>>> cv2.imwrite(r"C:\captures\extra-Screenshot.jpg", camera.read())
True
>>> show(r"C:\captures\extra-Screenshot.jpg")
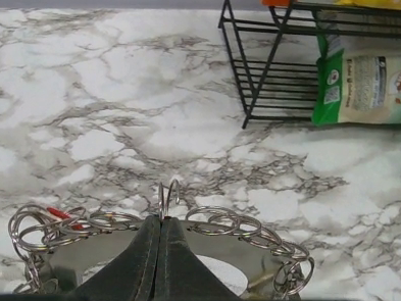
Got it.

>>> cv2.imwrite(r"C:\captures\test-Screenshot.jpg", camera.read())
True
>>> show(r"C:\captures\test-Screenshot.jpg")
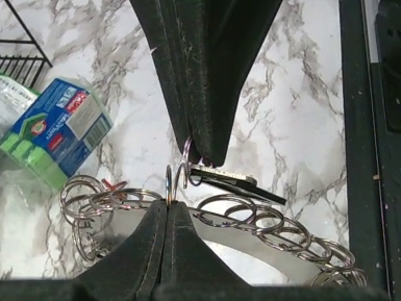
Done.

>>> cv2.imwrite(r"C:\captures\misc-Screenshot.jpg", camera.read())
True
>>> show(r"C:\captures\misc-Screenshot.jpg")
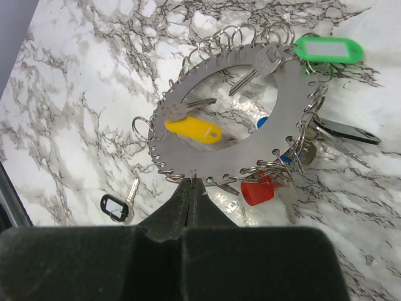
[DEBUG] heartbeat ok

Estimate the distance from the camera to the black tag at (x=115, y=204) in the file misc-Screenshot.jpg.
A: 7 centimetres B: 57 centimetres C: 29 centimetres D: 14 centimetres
C
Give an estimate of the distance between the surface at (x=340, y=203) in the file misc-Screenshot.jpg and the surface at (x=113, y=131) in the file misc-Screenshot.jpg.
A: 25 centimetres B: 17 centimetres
A
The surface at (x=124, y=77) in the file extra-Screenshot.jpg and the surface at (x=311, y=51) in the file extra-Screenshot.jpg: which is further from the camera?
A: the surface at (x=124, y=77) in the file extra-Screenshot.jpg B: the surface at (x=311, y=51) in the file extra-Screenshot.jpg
B
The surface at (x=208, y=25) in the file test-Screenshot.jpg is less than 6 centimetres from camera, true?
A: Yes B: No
B
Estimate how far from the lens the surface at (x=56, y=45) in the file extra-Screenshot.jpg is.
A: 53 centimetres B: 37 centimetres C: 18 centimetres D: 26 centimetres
A
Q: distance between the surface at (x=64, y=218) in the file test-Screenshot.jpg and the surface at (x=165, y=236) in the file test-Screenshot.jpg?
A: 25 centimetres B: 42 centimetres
B
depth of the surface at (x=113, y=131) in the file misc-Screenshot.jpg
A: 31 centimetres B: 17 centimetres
A
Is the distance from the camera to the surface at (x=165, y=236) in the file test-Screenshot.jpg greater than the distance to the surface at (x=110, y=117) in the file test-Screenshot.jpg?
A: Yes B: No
B
